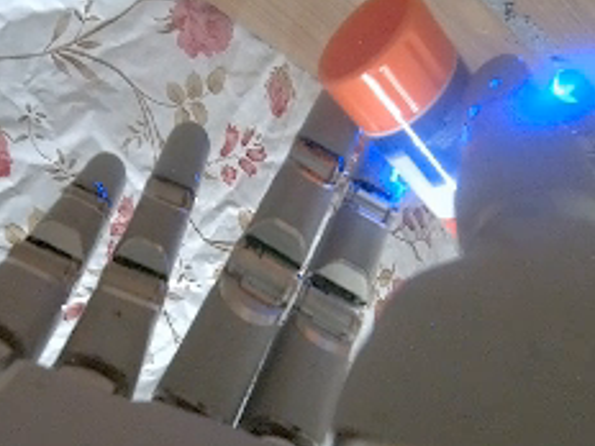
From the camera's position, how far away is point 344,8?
1.407 feet

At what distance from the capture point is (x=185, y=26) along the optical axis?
1.677 feet

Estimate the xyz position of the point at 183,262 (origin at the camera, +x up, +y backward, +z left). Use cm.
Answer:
(-3.5, -52.3, 10.8)

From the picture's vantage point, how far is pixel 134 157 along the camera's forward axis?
0.49 m

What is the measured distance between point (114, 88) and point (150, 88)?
0.104ft

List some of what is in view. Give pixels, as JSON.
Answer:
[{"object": "cap", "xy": [391, 57]}]

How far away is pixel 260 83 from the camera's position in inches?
21.91

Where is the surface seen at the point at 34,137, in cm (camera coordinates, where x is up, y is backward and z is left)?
(6.4, -44.7, 21.4)

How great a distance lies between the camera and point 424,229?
0.70m

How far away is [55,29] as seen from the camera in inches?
17.74

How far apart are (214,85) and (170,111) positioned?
0.05m

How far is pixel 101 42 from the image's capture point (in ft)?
1.55

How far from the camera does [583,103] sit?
230mm
